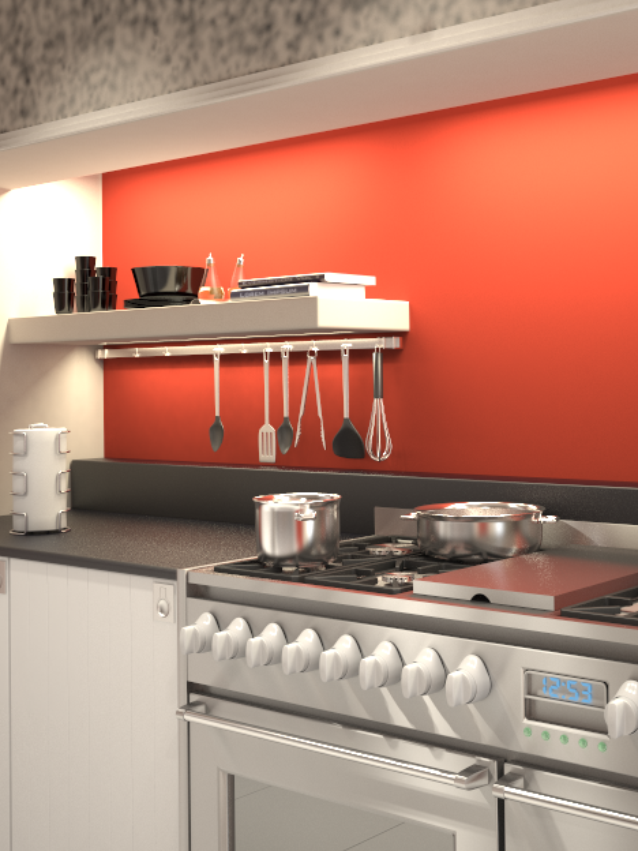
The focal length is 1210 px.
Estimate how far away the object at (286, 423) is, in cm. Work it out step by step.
Endpoints: (285, 344), (285, 454)
Actual size ≈ 32.7 cm
Size in the image = 454 - 344 = 110 px
Distance from the camera = focal length * actual size / size in the image = 1210 * 32.7 / 110 = 359.7 cm
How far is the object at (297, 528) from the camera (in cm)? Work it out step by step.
Endpoints: (255, 528), (339, 528)
Actual size ≈ 19.1 cm
Size in the image = 339 - 255 = 84 px
Distance from the camera = focal length * actual size / size in the image = 1210 * 19.1 / 84 = 275.1 cm
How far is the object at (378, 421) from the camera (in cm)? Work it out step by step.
Endpoints: (375, 347), (386, 459)
Actual size ≈ 31.3 cm
Size in the image = sqrt((386 - 375)^2 + (459 - 347)^2) = 113 px
Distance from the camera = focal length * actual size / size in the image = 1210 * 31.3 / 113 = 335.2 cm
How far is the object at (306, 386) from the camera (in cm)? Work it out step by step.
Endpoints: (311, 345), (297, 447)
Actual size ≈ 30.3 cm
Size in the image = sqrt((311 - 297)^2 + (447 - 345)^2) = 103 px
Distance from the camera = focal length * actual size / size in the image = 1210 * 30.3 / 103 = 356.0 cm
